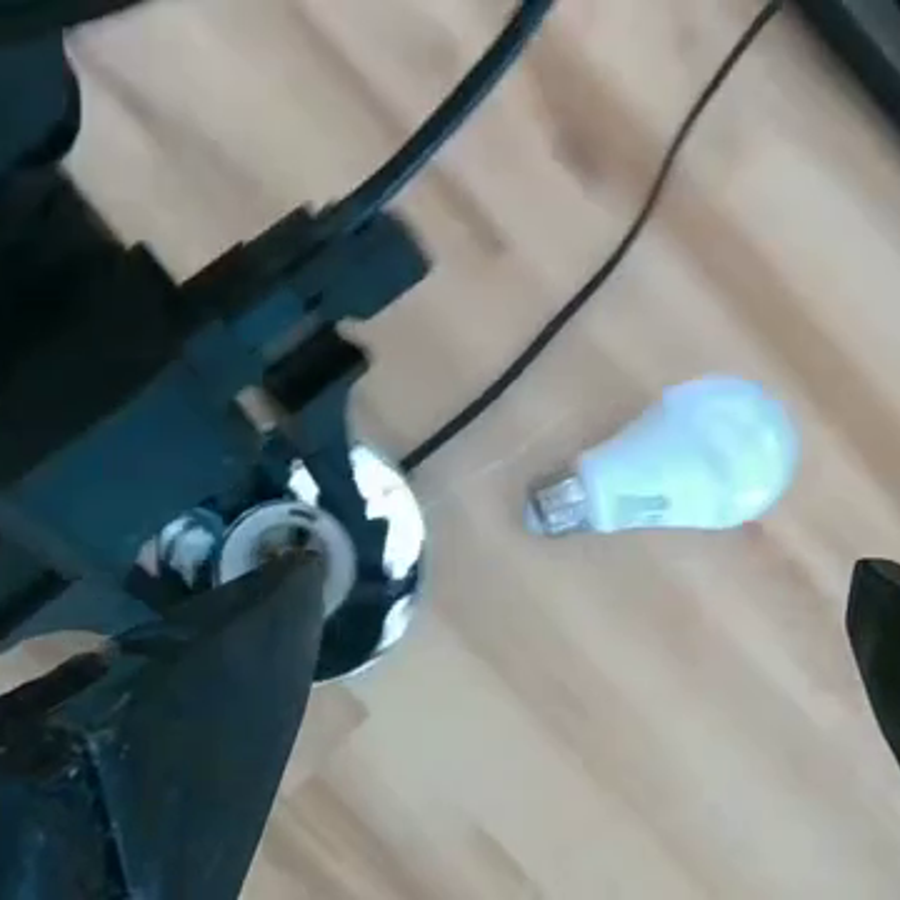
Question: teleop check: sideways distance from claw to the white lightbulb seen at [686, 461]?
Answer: It's 5.4 centimeters right.

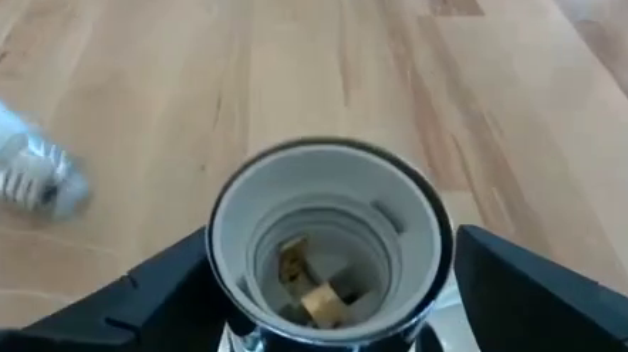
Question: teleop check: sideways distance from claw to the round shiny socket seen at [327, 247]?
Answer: It's 0.5 centimeters left.

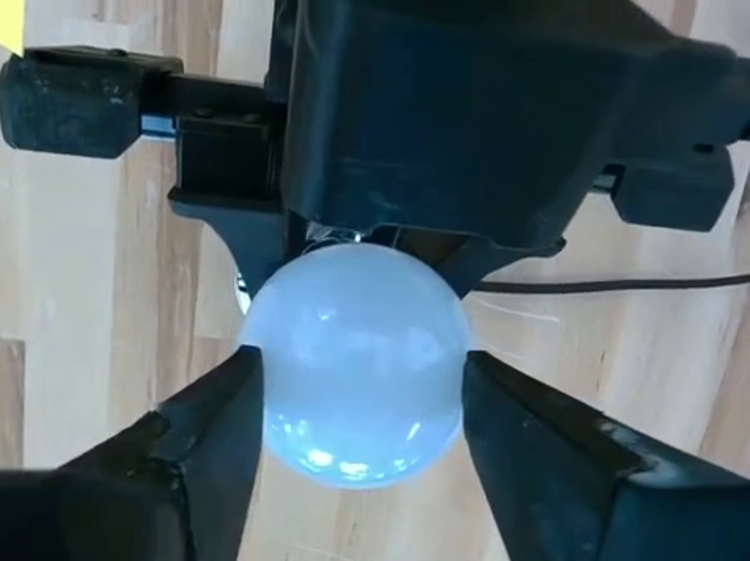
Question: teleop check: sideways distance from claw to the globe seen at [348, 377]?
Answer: It's 0.4 centimeters left.

